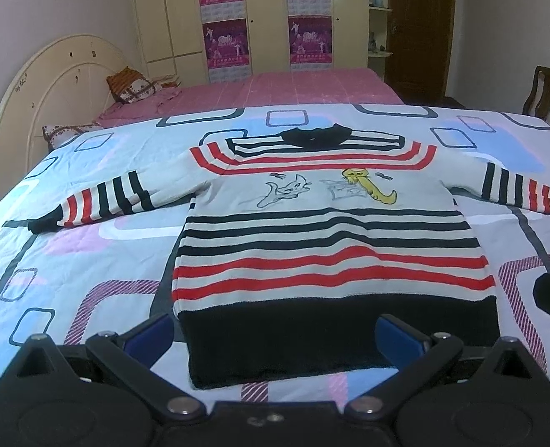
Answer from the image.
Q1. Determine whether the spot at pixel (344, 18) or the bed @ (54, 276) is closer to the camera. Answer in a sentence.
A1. Out of the spot at pixel (344, 18) and the bed @ (54, 276), closest to the camera is the bed @ (54, 276).

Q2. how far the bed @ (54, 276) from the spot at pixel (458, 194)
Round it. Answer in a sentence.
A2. distance from the bed @ (54, 276) to the spot at pixel (458, 194) is roughly 27 inches

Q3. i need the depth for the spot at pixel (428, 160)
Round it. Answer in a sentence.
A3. In camera coordinates, the spot at pixel (428, 160) has a depth of 23 inches.

